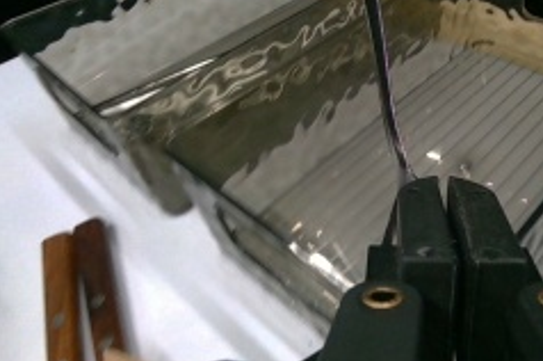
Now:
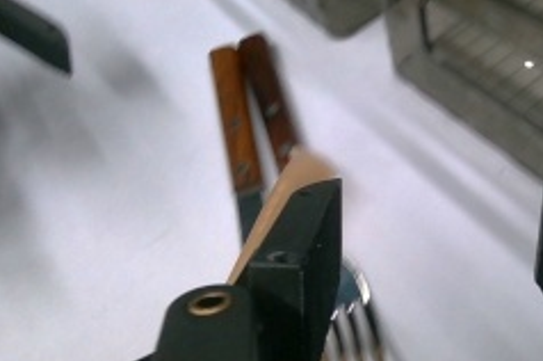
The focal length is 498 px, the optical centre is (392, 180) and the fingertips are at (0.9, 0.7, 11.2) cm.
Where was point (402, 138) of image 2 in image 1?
[223, 315]
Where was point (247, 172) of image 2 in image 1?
out of view
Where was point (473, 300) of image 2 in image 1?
out of view
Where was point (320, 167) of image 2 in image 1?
out of view
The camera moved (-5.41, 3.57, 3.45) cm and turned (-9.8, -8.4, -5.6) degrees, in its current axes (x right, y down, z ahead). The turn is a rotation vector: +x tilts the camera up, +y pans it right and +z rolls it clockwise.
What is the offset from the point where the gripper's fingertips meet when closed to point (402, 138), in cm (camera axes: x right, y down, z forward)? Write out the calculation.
In image 1: (223, 315)
Lens distortion: small
Without the rotation = (223, 315) rotated by (9.8, 8.4, 5.6) degrees = (297, 211)
Disparity in x = 297 - 402 = -105 px
Pixels from centre = 297 - 392 = -95 px
Depth = (focal length * move right - pixels from centre * move ahead) / disparity = (498 * (-5.41) - (-95) * 3.45) / (-105) = (-2694.18 - (-327.75)) / (-105) = -2366.43 / (-105) = 22.5 cm
Right of the camera = (x - centre x) * depth / focal length = (402 - 392) * 22.5 / 498 = 0.5 cm
Down from the camera = (y - centre y) * depth / focal length = (138 - 180) * 22.5 / 498 = -1.9 cm
From the fingertips = (right, down, depth) - fingertips = (0.5, -1.9, 22.5) - (0.9, 0.7, 11.2) = (-0.4, -2.6, 11.3) cm
Is that point where the fingertips would close? no
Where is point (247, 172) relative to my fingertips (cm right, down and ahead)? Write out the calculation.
In image 1: out of view, so can't triangulate
Estimated depth: about 21.3 cm
Right of the camera = (x - centre x) * depth / focal length = (247 - 392) * 21.3 / 498 = -6.2 cm
Down from the camera = (y - centre y) * depth / focal length = (172 - 180) * 21.3 / 498 = -0.3 cm
From the fingertips = (right, down, depth) - fingertips = (-6.2, -0.3, 21.3) - (0.9, 0.7, 11.2) = (-7.1, -1.0, 10.1) cm
Is that point where the fingertips would close? no
